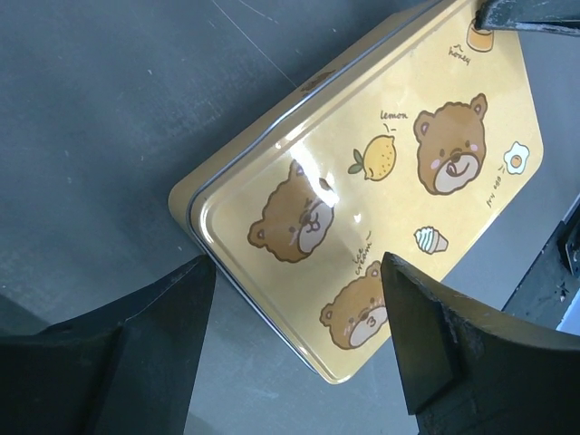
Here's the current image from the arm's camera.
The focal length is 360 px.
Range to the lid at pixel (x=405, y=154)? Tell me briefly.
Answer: It's 161 mm away.
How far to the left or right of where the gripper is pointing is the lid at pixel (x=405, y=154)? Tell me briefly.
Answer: 49 mm right, approximately.
